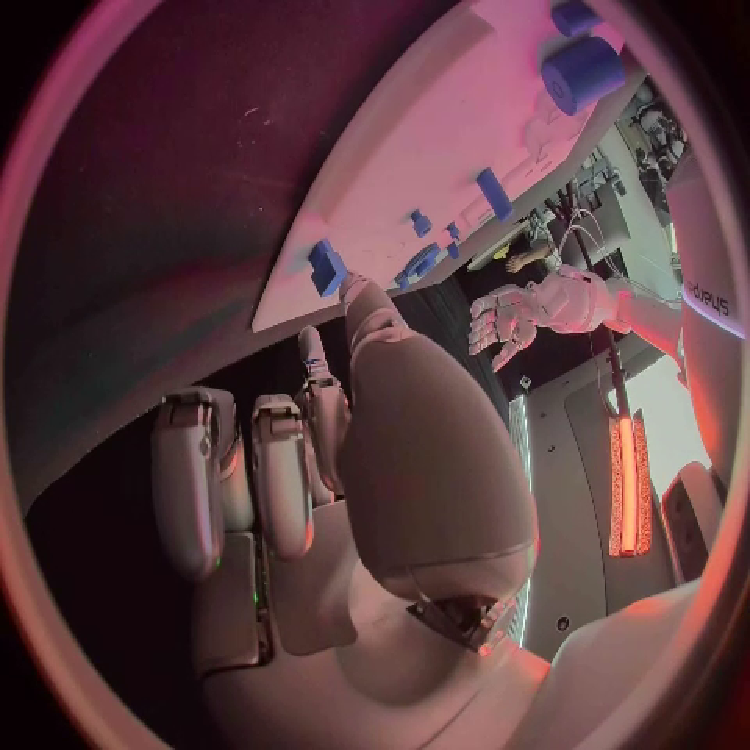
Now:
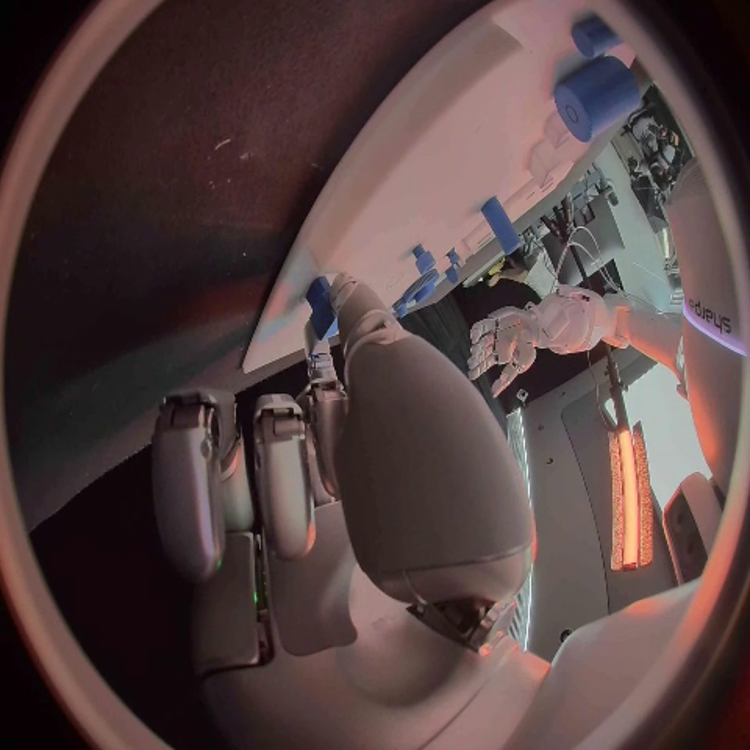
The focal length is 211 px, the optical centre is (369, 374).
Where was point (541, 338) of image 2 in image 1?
[541, 316]
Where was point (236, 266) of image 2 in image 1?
[252, 220]
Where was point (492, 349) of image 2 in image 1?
[493, 326]
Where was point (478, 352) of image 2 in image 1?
[479, 327]
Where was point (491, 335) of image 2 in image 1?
[492, 312]
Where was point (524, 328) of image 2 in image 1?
[524, 307]
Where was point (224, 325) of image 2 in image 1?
[237, 280]
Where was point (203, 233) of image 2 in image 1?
[227, 186]
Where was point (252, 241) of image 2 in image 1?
[267, 198]
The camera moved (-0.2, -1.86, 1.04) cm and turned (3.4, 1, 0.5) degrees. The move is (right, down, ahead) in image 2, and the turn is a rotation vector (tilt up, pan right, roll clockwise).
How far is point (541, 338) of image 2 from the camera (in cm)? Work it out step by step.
In image 1: (541, 316)
Lens distortion: too large to triangulate
Depth ≈ 32.8 cm
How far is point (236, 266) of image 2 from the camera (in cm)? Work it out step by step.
In image 1: (252, 220)
Lens distortion: too large to triangulate
Depth ≈ 8.2 cm
